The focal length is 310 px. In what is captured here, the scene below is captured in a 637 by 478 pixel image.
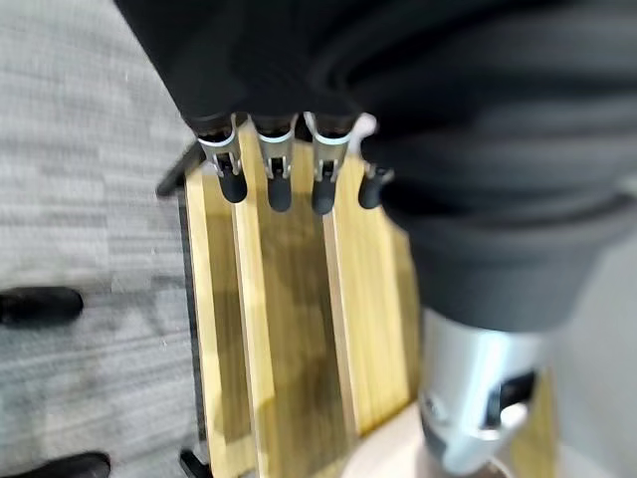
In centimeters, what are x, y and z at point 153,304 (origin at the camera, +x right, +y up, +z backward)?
(-32.9, -8.8, -59.2)

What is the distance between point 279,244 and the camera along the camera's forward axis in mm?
435

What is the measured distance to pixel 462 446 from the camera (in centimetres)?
6.5

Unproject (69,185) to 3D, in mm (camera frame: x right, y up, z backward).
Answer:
(-439, 124, -528)

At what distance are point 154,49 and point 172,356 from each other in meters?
0.65

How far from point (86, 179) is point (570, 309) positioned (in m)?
0.69

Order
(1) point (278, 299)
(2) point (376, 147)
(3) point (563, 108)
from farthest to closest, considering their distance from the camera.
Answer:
(1) point (278, 299)
(2) point (376, 147)
(3) point (563, 108)

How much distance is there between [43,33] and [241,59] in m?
0.74

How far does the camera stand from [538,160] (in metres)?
0.04

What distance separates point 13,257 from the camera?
47.6 centimetres

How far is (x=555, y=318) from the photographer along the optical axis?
2.13 inches

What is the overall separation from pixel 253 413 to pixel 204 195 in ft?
1.24

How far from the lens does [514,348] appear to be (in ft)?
0.20

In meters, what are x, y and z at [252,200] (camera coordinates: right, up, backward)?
(-0.099, 0.076, -0.413)

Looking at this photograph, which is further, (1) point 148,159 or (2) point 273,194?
(1) point 148,159

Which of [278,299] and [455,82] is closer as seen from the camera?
[455,82]

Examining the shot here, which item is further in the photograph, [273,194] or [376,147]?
[273,194]

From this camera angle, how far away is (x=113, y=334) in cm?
54.9

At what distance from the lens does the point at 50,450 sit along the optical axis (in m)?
0.48

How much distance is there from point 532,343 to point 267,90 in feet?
0.26

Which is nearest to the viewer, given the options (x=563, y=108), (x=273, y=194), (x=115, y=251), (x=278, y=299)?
(x=563, y=108)

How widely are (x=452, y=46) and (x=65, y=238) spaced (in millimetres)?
658

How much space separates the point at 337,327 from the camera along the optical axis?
10.51 inches
